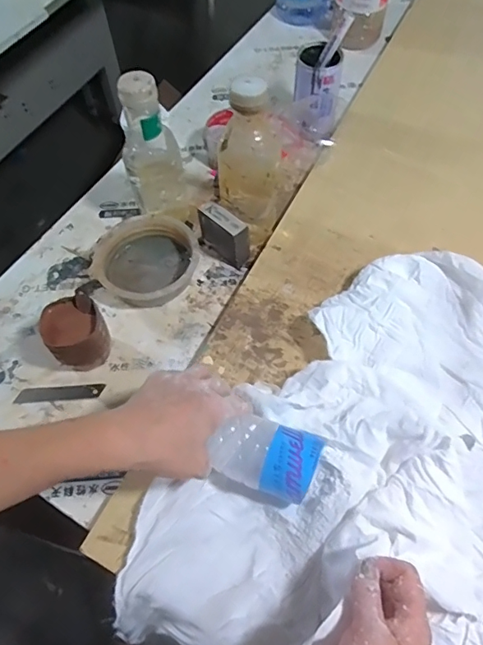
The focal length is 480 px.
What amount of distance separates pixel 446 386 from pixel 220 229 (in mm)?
315

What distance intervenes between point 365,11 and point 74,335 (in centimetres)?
70.9

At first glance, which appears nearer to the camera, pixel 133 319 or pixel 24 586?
pixel 133 319

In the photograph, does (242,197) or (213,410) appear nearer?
(213,410)

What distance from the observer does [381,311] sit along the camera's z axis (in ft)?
1.74

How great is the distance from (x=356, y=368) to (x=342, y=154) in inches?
14.21

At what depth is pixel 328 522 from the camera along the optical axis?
0.43 metres

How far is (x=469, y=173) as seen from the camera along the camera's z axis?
2.288ft

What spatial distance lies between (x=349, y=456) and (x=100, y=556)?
256 mm

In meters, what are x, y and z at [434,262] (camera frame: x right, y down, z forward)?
(0.233, -0.073, 0.577)

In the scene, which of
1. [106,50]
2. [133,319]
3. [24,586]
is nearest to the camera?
[133,319]

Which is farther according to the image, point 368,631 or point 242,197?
point 242,197

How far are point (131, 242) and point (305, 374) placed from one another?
0.996 feet

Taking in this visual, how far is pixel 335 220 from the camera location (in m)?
0.65

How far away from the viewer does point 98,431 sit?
358 mm

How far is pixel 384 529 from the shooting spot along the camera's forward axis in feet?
1.38

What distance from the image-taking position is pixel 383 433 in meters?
0.47

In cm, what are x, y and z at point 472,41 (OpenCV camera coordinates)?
(40.8, -49.5, 84.7)

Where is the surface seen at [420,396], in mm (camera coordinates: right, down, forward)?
(189, 78, 508)

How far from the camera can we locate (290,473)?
1.379 feet

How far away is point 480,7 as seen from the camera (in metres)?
0.84

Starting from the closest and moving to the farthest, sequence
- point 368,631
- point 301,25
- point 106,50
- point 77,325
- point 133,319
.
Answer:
point 368,631 < point 77,325 < point 133,319 < point 301,25 < point 106,50

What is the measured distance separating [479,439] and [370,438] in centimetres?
12.4
